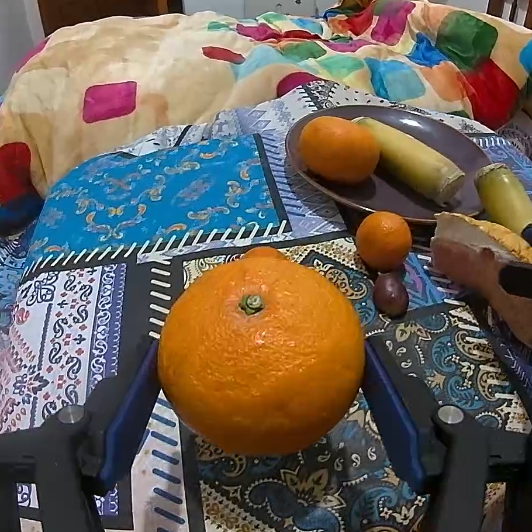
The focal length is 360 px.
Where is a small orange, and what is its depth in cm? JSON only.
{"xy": [382, 239], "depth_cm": 20.8}
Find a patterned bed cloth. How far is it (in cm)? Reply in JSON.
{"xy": [103, 83], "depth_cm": 51.9}
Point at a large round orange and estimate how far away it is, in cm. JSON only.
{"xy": [262, 344], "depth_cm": 9.0}
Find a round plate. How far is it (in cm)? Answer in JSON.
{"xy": [382, 191], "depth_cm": 27.6}
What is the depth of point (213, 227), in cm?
25.9
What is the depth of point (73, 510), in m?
0.045
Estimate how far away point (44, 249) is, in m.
0.250
